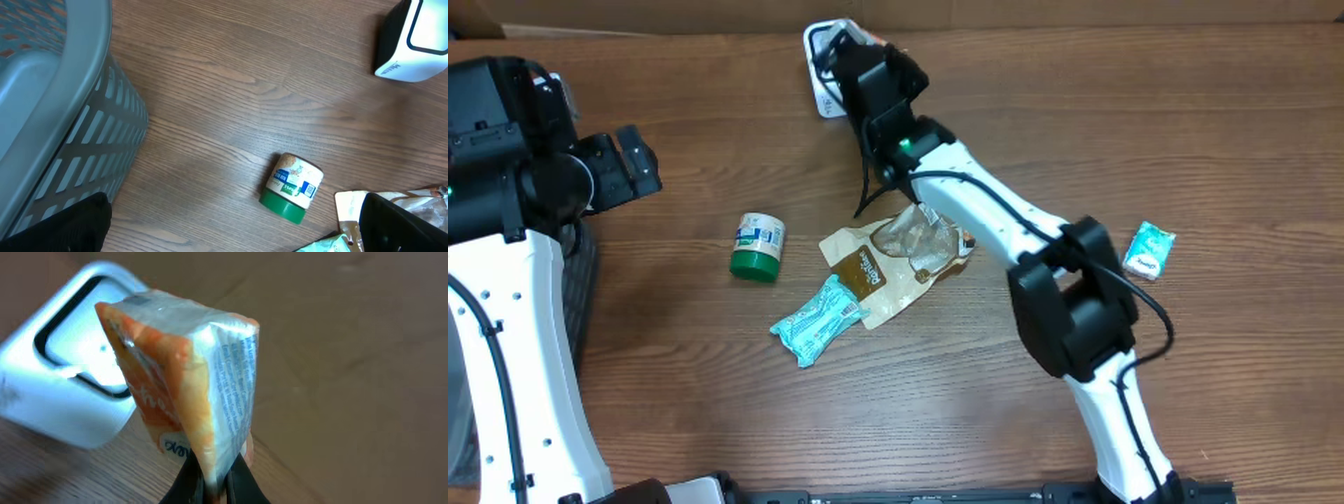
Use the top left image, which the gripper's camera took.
| the grey slatted basket at (50, 105) L/R of the jaws | left |
| the grey slatted basket at (50, 105) z distance from camera | 10.0 cm |
| the grey slatted basket at (50, 105) vertical displacement from TCP boresight, wrist camera | 3.7 cm up |
